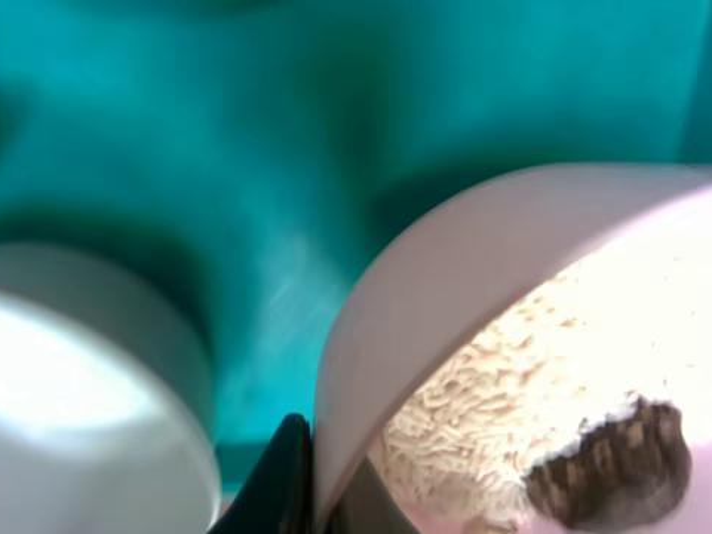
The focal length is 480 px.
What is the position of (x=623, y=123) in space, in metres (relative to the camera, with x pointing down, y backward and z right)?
(-0.039, -0.138, 0.073)

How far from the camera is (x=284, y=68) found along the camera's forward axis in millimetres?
124

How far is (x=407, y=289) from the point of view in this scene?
0.281 ft

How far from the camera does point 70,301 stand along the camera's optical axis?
110mm

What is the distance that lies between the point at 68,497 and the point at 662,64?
23.3 centimetres

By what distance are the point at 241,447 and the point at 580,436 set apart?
0.121m

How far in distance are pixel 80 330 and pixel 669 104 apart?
15.9 centimetres

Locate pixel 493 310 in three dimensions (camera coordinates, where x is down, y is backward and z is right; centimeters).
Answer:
(0.6, -6.4, 1.7)

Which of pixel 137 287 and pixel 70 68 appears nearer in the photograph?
pixel 70 68

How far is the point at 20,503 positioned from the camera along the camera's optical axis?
0.530 feet

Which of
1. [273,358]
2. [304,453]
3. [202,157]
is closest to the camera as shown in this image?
[304,453]

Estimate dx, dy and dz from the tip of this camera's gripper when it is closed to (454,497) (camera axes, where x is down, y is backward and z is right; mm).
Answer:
(27, -37, 35)

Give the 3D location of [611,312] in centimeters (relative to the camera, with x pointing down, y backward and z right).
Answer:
(1.0, -11.4, 5.8)

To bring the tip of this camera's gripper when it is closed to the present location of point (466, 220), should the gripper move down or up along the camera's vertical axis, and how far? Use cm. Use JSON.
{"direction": "up", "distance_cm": 4.3}

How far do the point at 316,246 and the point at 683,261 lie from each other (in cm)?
9.1

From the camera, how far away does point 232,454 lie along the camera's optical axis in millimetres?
188

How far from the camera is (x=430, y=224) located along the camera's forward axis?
0.337 feet

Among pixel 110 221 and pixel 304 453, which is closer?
pixel 304 453

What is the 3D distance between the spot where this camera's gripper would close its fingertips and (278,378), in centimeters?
8.1

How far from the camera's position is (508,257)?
0.071 m

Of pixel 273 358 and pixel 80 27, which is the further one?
pixel 273 358

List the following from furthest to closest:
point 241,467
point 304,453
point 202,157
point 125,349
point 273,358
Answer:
point 241,467 > point 273,358 > point 202,157 > point 125,349 > point 304,453

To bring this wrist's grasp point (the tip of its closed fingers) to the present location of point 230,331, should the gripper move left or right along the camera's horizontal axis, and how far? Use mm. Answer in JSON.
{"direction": "left", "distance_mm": 34}

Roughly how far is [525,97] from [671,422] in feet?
0.294

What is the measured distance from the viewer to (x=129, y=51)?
11.9 centimetres

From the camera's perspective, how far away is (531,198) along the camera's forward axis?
85 mm

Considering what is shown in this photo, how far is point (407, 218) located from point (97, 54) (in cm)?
9.6
